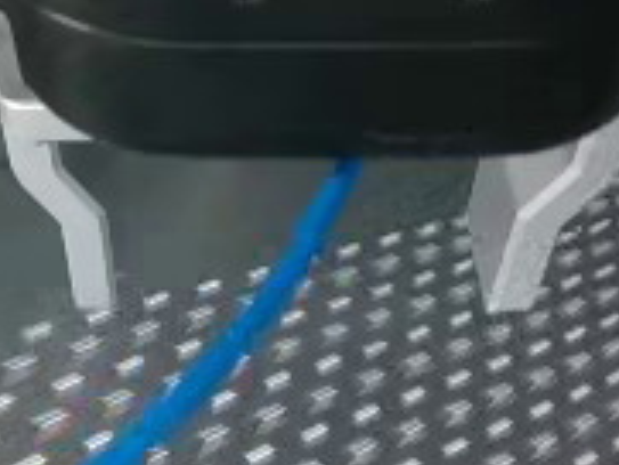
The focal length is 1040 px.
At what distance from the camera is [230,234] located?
348 mm

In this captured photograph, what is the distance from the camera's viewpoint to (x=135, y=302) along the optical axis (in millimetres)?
309

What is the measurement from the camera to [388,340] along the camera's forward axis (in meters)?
0.335

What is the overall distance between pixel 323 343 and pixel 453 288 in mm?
65

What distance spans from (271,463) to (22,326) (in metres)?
0.079

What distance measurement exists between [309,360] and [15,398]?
0.091 meters

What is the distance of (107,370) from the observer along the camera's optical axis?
0.285 metres

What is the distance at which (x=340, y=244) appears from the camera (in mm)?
364

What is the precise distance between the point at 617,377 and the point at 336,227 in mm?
107

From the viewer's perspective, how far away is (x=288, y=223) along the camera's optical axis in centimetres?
36.2

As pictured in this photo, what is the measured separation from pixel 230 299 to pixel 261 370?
2.9 cm

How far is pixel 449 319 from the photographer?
13.93 inches

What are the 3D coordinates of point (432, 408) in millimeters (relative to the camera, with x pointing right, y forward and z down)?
(37, 319, 53)

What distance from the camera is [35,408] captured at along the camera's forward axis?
268 mm

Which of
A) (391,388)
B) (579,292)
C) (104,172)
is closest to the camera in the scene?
(391,388)

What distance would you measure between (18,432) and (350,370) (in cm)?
10.5

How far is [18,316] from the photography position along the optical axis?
0.289 m

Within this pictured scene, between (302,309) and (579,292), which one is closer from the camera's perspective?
(302,309)

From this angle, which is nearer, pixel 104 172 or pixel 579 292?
pixel 104 172

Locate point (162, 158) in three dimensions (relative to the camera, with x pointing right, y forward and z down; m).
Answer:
(-0.052, 0.365, -0.026)

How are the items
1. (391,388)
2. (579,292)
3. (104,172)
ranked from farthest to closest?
(579,292) > (104,172) > (391,388)

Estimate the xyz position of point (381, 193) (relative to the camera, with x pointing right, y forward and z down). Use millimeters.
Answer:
(27, 395, -15)
